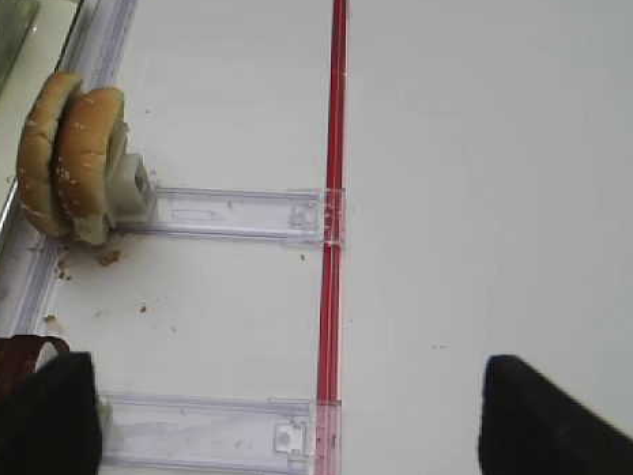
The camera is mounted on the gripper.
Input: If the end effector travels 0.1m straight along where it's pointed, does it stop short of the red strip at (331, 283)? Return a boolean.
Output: True
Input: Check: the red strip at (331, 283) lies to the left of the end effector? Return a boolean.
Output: False
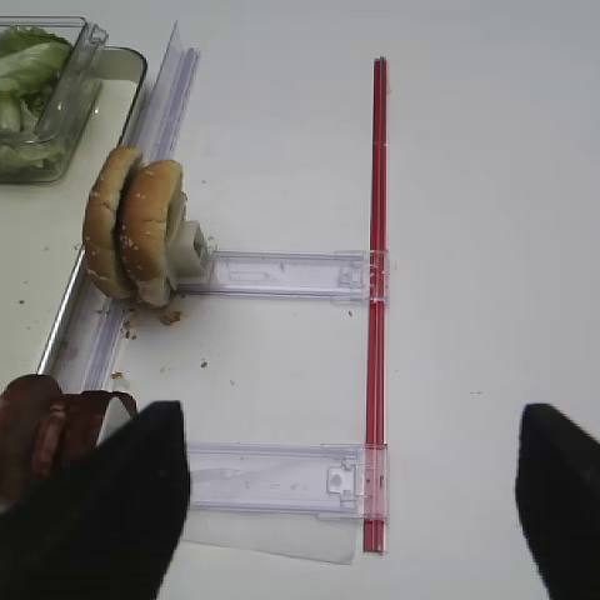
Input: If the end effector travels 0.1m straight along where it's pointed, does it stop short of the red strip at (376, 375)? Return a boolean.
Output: True
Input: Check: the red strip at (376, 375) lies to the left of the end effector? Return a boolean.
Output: False
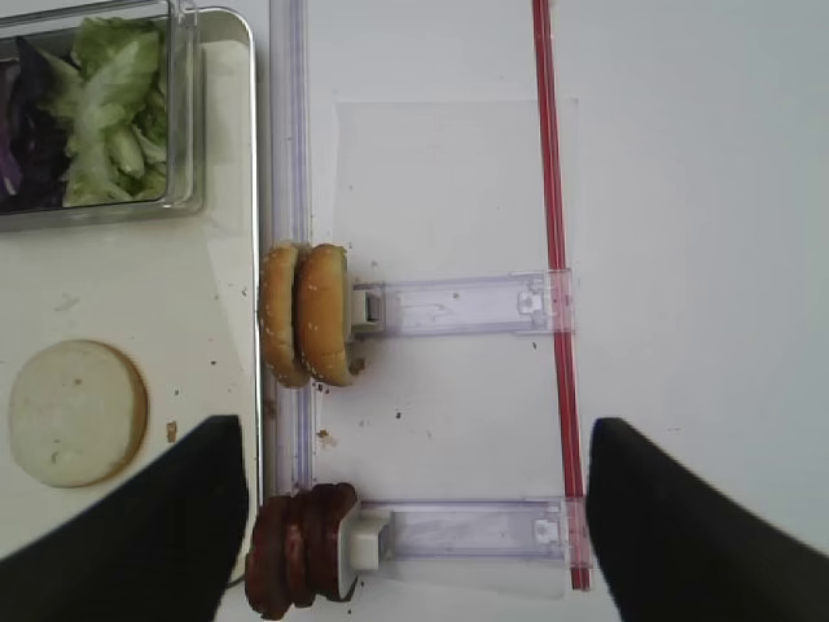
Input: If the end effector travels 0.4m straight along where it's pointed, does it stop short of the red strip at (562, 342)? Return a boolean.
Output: False
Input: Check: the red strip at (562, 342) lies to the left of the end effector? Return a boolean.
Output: False
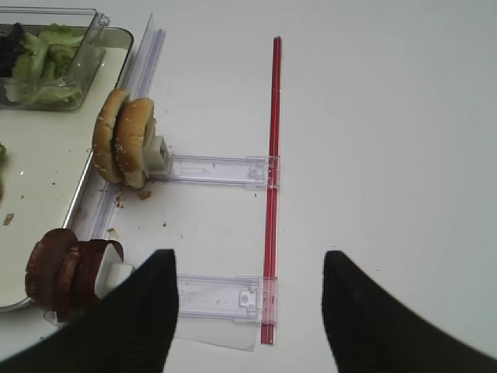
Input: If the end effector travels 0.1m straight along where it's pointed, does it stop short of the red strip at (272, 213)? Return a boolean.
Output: True
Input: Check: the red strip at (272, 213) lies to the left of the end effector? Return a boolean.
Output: False
